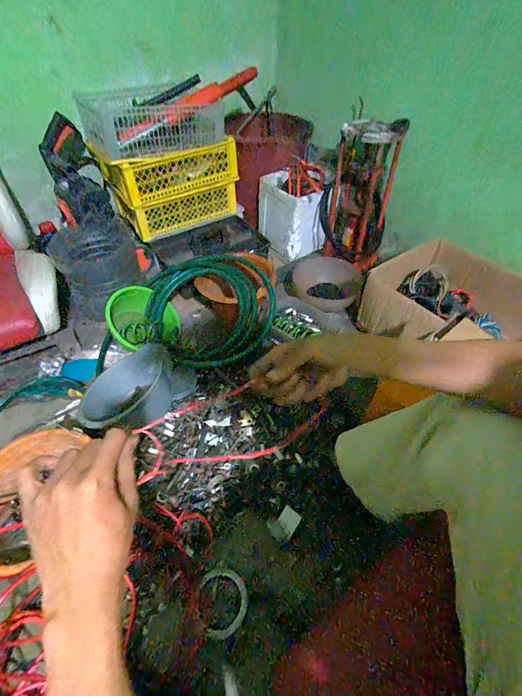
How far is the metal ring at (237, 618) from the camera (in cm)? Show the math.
Edge pixels: (216, 568), (226, 639)
Actual span ≈ 13.7 cm
Apparent span = sqrt((226 - 216)^2 + (639 - 568)^2) = 72 px
Focal length ≈ 330 px
Depth = focal length * actual span / apparent span = 330 * 13.7 / 72 = 62.8 cm
